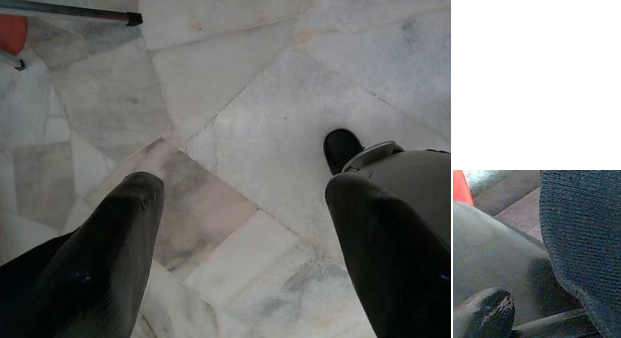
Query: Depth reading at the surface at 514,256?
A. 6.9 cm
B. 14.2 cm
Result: B
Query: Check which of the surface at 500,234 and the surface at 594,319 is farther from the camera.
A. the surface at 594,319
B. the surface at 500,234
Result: B
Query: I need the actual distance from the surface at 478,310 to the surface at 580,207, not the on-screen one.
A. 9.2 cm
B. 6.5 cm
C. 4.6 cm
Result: C
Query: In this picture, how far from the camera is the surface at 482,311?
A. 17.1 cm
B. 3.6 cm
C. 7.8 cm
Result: C
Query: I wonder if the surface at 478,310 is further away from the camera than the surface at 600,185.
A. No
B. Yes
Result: A
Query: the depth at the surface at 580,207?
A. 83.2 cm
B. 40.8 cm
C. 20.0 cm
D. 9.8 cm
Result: D
